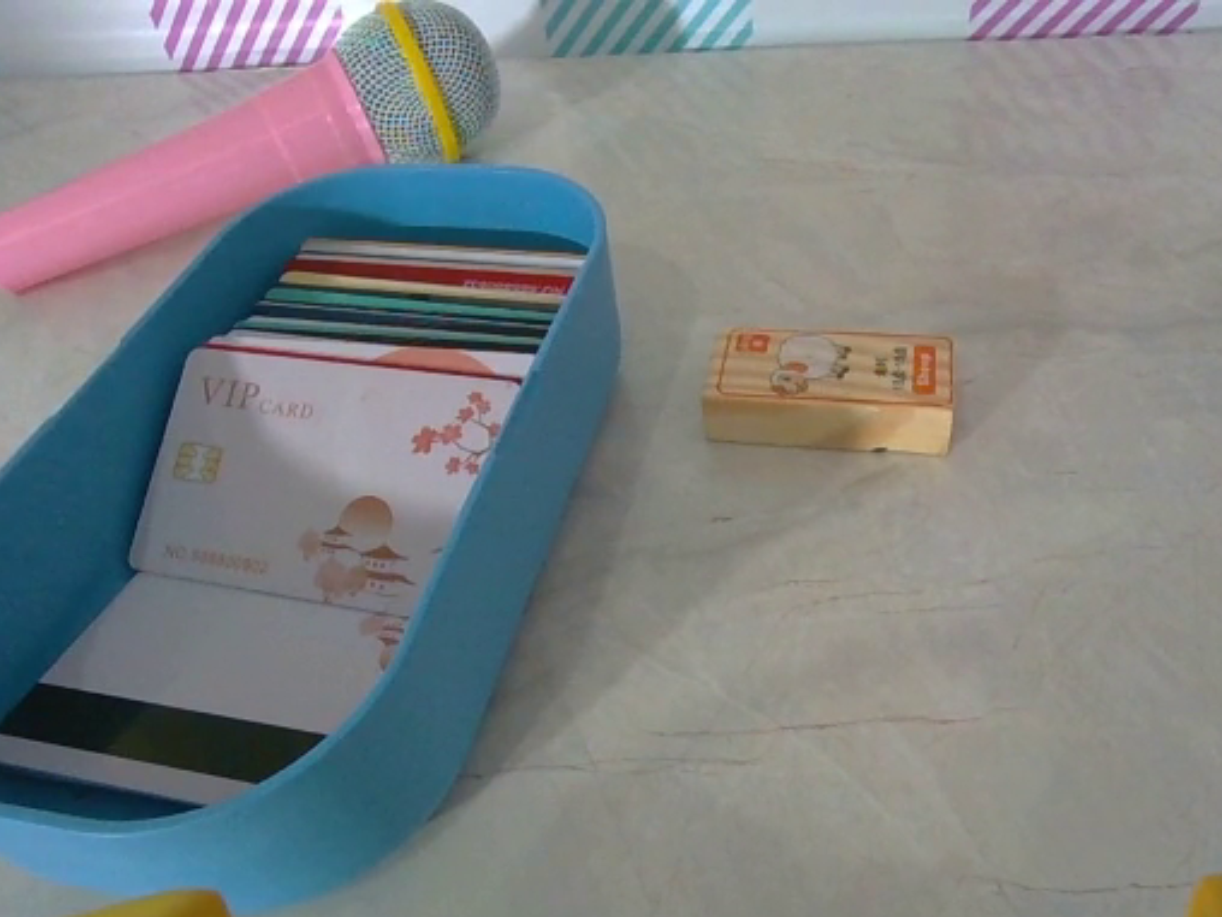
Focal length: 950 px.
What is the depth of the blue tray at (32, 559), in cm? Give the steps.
Physical span: about 10.8 cm
Opposite edges: (46, 423), (521, 615)
Span in the image = sqrt((521 - 46)^2 + (615 - 423)^2) = 512 px
Depth = focal length * physical span / span in the image = 950 * 10.8 / 512 = 20.0 cm
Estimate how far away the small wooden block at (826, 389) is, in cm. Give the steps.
Physical span: about 5.9 cm
Opposite edges: (711, 384), (954, 395)
Span in the image = sqrt((954 - 711)^2 + (395 - 384)^2) = 243 px
Depth = focal length * physical span / span in the image = 950 * 5.9 / 243 = 23.1 cm
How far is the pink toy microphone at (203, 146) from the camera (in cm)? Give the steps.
Physical span: about 15.4 cm
Opposite edges: (44, 195), (493, 59)
Span in the image = sqrt((493 - 44)^2 + (195 - 59)^2) = 469 px
Depth = focal length * physical span / span in the image = 950 * 15.4 / 469 = 31.2 cm
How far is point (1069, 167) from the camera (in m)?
0.32
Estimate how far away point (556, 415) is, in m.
0.21
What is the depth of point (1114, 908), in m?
0.16
